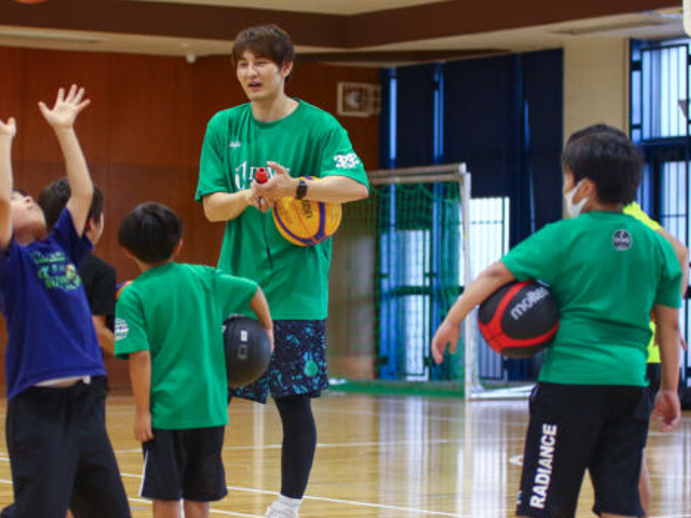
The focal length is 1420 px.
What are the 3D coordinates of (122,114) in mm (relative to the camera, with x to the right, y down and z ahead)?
(-2380, -1538, 15088)

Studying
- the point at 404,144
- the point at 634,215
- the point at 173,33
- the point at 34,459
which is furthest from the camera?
the point at 404,144

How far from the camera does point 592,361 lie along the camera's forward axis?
4.04 metres

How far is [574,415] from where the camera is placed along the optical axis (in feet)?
13.3

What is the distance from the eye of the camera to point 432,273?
49.8 feet

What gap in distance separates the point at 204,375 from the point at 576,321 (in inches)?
44.0

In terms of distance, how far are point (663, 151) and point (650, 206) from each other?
0.55 metres

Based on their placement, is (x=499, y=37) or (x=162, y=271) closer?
(x=162, y=271)

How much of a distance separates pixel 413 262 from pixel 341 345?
3.91 feet

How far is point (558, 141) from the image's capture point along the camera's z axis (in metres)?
14.9

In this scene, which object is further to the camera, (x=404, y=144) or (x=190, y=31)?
(x=404, y=144)

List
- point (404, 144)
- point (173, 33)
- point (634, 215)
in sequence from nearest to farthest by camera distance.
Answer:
point (634, 215), point (173, 33), point (404, 144)

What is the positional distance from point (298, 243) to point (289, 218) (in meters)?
0.11

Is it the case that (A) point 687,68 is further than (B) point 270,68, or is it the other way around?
(A) point 687,68

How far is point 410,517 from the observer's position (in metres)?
6.09

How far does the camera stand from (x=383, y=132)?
16448 millimetres

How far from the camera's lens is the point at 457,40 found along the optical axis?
13953 millimetres

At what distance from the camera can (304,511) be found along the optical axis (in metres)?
6.24

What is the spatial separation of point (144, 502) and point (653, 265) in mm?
3143

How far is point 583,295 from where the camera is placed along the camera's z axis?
4071 mm

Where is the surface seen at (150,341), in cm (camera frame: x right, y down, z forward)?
(-59, 25, 430)

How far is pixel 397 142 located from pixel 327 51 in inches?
81.5

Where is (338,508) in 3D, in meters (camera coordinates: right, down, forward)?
(-0.03, 1.11, 6.35)
